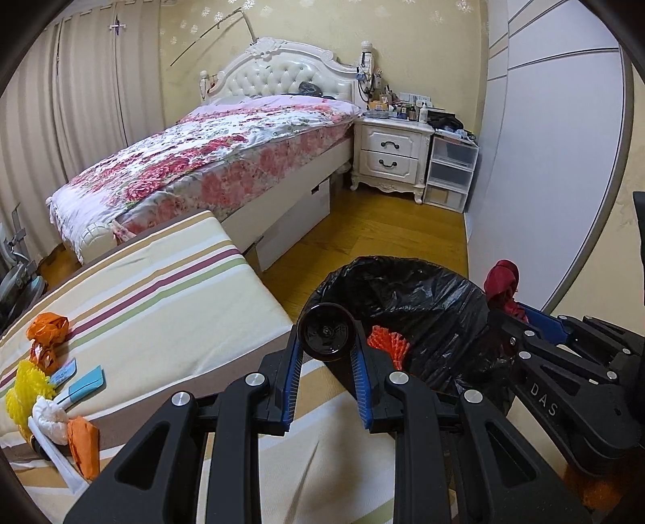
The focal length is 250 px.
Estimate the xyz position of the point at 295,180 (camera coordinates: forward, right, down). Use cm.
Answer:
(106.7, -13.8, -41.1)

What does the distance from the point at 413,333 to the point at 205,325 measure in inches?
10.78

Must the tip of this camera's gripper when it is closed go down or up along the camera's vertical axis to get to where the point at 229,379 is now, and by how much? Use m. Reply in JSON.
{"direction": "down", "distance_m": 0.040}

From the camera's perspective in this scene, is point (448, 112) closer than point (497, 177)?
No

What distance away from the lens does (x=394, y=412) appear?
6.4 cm

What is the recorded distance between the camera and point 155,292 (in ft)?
0.688

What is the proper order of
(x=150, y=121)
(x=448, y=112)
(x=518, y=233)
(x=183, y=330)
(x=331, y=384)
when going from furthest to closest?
(x=150, y=121)
(x=448, y=112)
(x=518, y=233)
(x=183, y=330)
(x=331, y=384)

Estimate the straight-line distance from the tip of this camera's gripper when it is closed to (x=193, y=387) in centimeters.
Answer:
10.6

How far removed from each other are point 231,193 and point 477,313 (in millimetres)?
737

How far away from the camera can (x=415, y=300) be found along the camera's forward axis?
0.338m

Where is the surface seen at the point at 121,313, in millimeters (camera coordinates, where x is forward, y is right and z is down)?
(188, -210, 44)

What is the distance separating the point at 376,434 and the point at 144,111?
3.349m

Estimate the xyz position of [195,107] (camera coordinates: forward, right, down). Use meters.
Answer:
(2.172, -1.552, -1.957)

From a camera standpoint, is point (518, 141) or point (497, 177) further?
point (497, 177)

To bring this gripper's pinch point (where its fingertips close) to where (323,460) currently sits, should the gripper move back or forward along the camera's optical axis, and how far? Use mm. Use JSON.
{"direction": "back", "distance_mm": 19}

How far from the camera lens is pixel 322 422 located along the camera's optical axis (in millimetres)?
130

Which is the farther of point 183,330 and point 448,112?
point 448,112

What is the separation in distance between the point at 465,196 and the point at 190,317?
1807 millimetres

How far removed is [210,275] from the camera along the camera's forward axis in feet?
0.740

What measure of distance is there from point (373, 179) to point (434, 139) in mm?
527

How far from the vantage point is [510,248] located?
24.80 inches

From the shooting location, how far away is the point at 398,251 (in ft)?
4.149

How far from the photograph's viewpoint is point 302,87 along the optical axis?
162.1 centimetres

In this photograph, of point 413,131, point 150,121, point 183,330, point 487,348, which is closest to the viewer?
point 183,330

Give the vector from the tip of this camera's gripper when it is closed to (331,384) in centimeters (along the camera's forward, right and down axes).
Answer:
(1.9, 0.4, 3.9)

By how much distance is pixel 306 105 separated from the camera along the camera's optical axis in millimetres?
1239

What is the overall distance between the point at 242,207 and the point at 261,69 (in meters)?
1.866
